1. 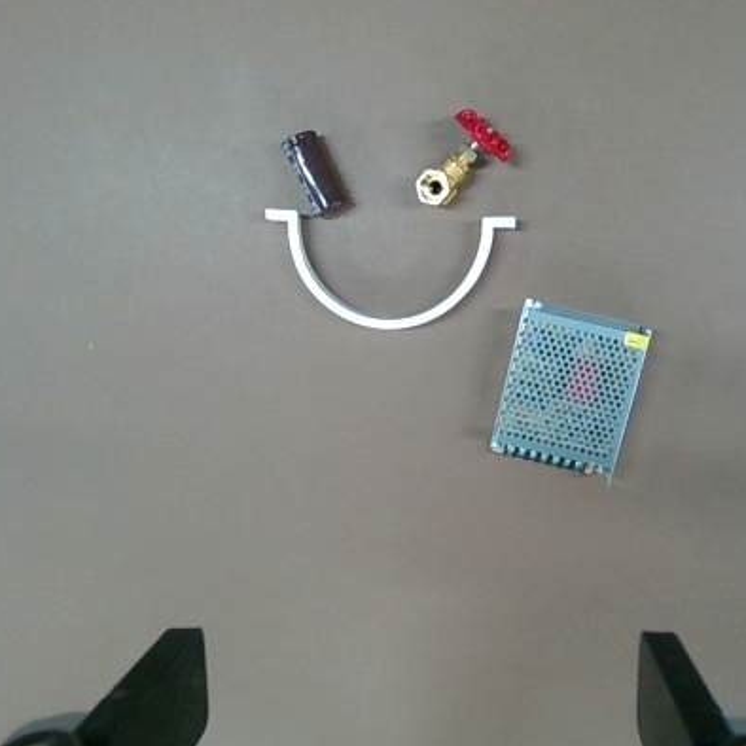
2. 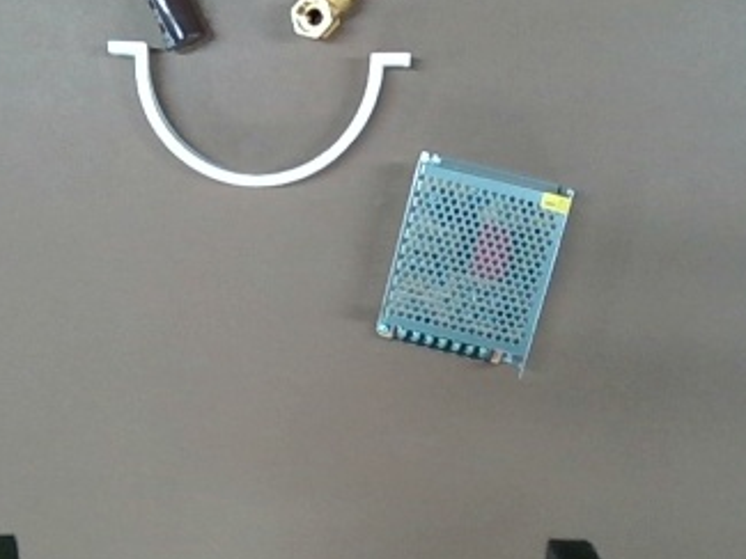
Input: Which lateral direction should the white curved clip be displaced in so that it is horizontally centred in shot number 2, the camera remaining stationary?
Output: right
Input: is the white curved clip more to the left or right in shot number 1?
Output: right
